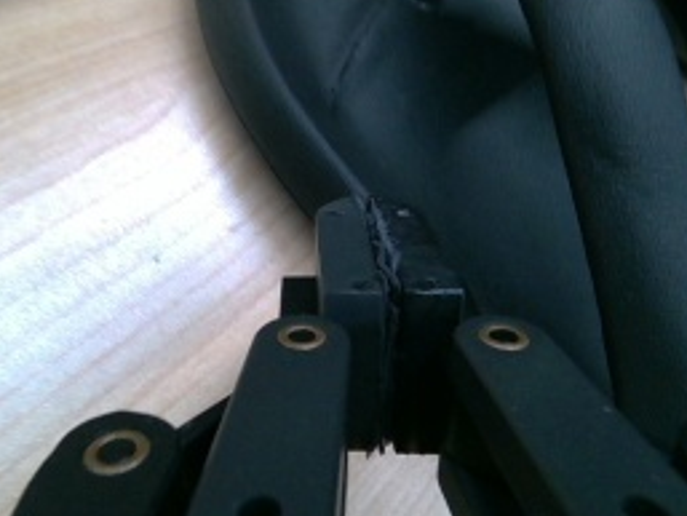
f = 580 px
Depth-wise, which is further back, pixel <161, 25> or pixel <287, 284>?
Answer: pixel <161, 25>
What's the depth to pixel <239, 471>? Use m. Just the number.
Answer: 0.054
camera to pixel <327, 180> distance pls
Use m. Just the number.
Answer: 0.121
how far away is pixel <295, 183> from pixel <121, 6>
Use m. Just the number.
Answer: 0.066
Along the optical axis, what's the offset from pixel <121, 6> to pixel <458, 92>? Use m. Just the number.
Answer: 0.026
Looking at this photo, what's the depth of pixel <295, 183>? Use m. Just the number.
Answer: 0.133
